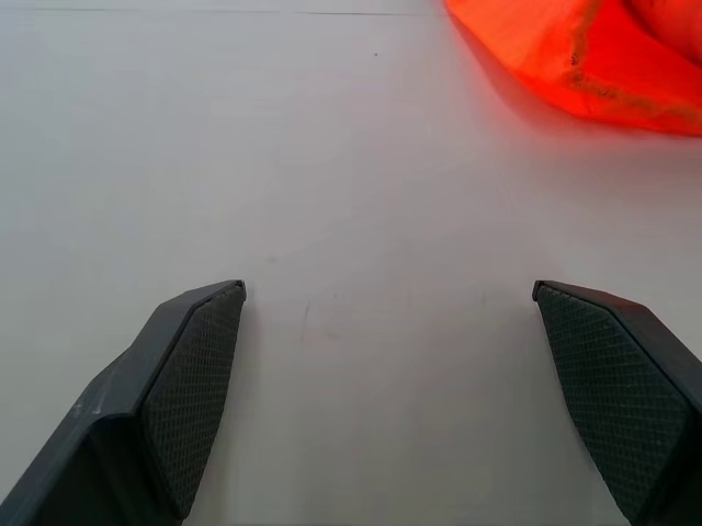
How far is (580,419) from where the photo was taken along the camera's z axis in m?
0.08

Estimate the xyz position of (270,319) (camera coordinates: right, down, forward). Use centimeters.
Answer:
(-1.9, 1.3, 10.3)

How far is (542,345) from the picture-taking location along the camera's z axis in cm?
10.0

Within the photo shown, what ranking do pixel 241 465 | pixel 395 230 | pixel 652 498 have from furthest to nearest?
pixel 395 230
pixel 241 465
pixel 652 498

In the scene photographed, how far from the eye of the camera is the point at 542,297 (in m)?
0.10

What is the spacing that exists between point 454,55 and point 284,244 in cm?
11.6

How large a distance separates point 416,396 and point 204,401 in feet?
0.14

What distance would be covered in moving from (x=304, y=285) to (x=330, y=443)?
0.04m

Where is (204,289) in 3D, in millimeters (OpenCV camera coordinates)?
(-29, 5, 88)

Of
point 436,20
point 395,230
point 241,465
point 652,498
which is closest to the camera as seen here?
point 652,498

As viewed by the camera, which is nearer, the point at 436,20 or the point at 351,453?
the point at 351,453

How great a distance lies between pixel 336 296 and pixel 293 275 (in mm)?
12

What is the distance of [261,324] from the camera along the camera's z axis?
102 millimetres

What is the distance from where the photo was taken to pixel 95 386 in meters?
0.06

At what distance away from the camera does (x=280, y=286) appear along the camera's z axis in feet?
0.35

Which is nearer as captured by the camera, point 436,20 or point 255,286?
point 255,286

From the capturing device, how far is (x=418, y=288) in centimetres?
10.8

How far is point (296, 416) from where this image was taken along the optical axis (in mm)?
91

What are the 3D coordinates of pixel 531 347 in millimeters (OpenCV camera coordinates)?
(42, 19, 100)

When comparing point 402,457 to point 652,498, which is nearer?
point 652,498

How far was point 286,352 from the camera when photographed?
0.324 feet

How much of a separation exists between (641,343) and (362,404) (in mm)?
53

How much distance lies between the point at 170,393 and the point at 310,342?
0.04 meters
